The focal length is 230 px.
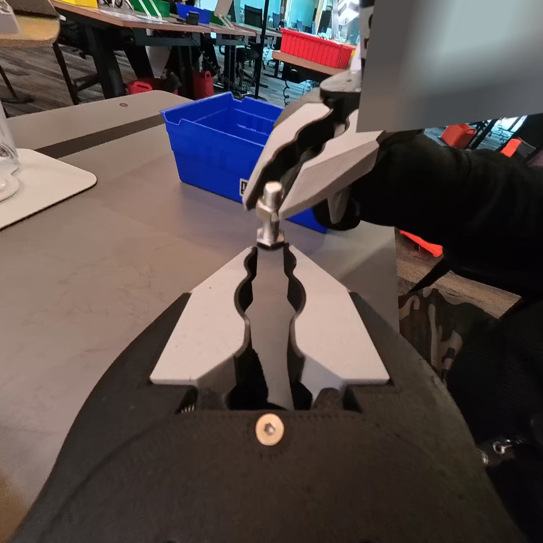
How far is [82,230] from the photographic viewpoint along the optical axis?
11.20 inches

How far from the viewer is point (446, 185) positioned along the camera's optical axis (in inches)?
8.98

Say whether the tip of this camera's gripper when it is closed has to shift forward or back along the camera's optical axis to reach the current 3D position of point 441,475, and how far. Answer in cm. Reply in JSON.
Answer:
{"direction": "back", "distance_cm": 10.9}

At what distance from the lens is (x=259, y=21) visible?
4750 millimetres

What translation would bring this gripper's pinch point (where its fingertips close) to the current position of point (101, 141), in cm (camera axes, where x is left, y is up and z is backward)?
(32.9, 23.5, -28.8)

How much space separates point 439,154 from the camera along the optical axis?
8.53 inches

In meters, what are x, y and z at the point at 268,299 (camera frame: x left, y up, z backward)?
(0.004, -0.033, -0.264)

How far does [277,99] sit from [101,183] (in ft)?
15.03

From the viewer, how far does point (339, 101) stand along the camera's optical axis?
15.9 centimetres

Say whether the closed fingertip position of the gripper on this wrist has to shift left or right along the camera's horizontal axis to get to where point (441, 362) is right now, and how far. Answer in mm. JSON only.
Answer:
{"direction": "right", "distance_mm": 192}

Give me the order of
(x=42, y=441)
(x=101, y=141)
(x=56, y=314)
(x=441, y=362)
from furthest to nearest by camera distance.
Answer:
1. (x=101, y=141)
2. (x=441, y=362)
3. (x=56, y=314)
4. (x=42, y=441)

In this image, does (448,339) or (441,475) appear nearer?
(441,475)

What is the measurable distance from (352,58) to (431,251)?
4.461 ft

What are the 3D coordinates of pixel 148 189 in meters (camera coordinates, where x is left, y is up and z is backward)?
(0.198, 0.131, -0.365)

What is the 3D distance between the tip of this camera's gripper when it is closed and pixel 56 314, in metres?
0.22

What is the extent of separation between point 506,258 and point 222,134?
0.38m

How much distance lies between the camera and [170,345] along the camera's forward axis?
0.07 metres

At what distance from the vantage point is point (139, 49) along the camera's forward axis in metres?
2.18

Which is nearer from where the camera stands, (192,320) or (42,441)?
(192,320)

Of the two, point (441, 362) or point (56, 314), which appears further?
point (441, 362)

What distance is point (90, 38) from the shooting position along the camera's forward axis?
173.2cm

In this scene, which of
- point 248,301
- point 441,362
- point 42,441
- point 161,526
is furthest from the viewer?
point 441,362

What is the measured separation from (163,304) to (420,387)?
233 millimetres

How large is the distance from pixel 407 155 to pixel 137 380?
0.845 feet

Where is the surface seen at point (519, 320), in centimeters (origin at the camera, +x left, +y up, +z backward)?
(-24.6, -4.9, -22.6)

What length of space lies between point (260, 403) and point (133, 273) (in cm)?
19.2

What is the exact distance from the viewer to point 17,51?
120.53 inches
